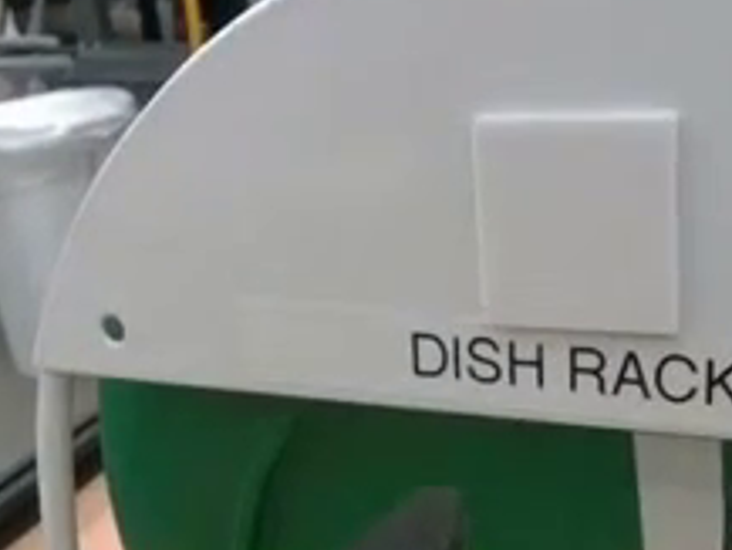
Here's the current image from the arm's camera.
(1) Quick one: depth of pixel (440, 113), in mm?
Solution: 136 mm
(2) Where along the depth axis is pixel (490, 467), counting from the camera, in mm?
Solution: 160 mm
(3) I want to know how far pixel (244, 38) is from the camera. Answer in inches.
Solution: 5.8 in
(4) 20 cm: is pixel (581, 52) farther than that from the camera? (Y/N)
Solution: N
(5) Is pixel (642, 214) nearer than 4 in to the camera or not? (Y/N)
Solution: N
